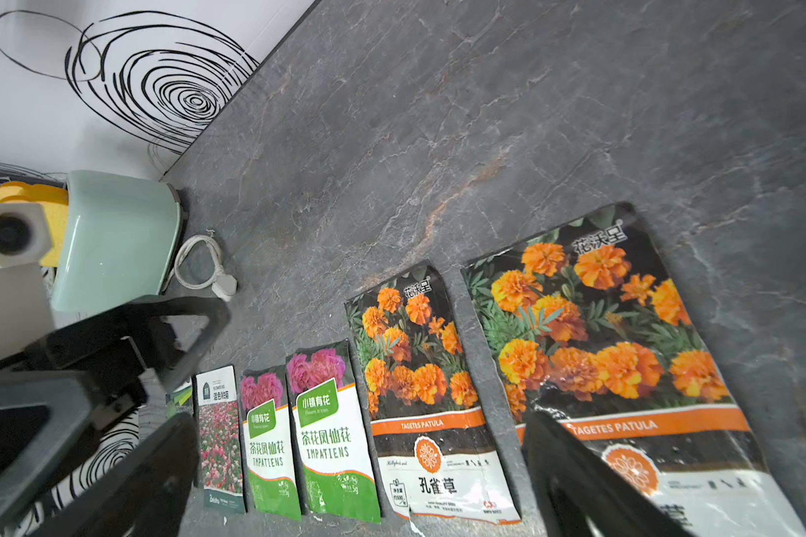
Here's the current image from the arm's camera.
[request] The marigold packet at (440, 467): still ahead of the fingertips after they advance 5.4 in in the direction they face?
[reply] No
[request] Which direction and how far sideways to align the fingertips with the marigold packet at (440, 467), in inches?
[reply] Right: 2.3 in
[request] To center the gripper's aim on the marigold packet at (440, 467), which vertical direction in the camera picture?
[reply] Down
